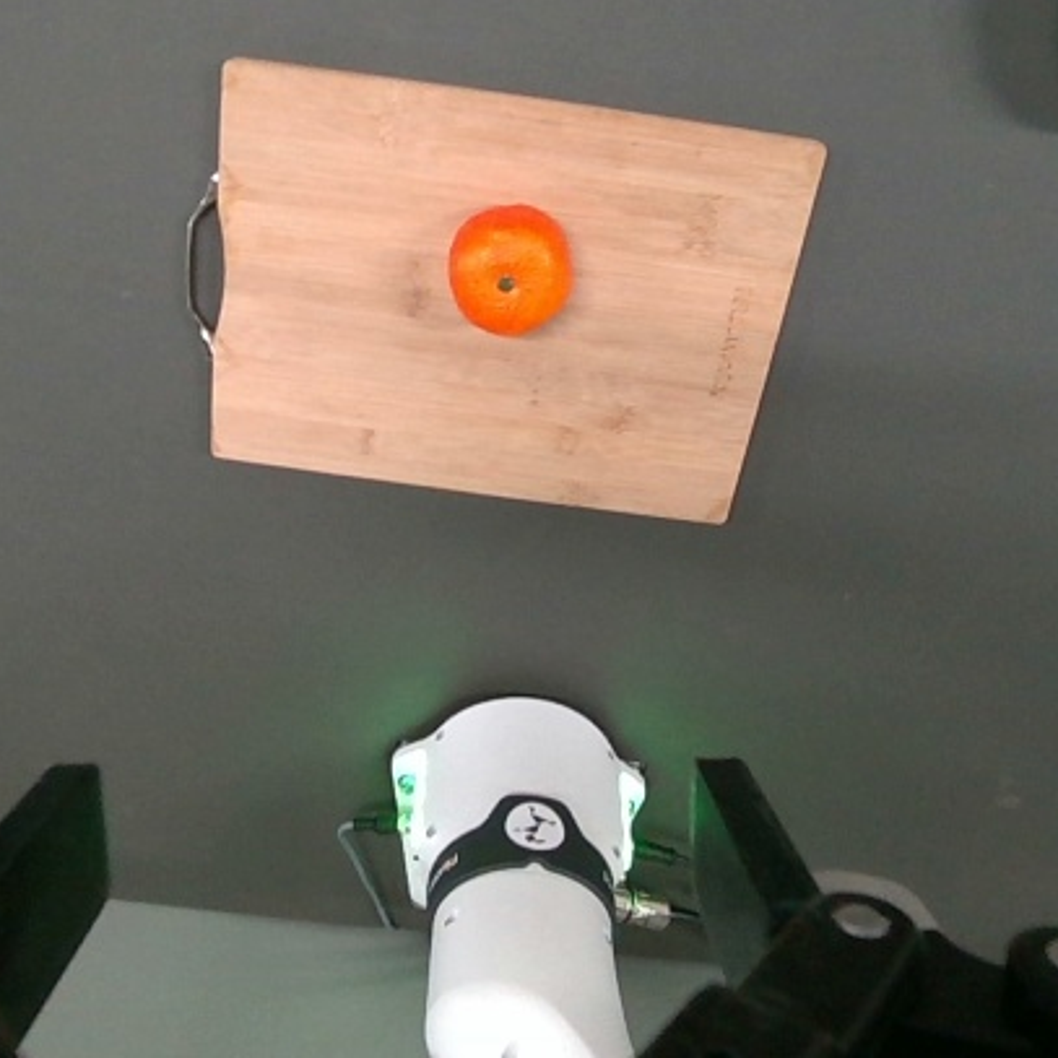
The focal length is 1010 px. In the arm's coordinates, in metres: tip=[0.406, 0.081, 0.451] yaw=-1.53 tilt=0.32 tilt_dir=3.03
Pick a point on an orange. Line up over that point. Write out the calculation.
Orange: pixel (510, 269)
Spot straight below the gripper: (479, 270)
Gap right in the picture ≈ 0.016 m
Gap up in the picture ≈ 0.000 m
Picture right, in the arm's axes = (cos(yaw), sin(yaw)) = (cos(-1.53), sin(-1.53)) = (0.041, -0.999)
Picture up, in the arm's axes = (-sin(yaw), cos(yaw)) = (0.999, 0.041)
Move = gap right × picture right + gap up × picture up = 0.016 × (0.041, -0.999) + 0.000 × (0.999, 0.041) = (0.001, -0.016) m
New position = tip + move = (0.406, 0.081) + (0.001, -0.016) = (0.407, 0.065) m
Length of the move = √(0.001² + (-0.016)²) = 0.016 m
Lined up before moving (within 0.02 m)? 0.016 < 0.02, so yes
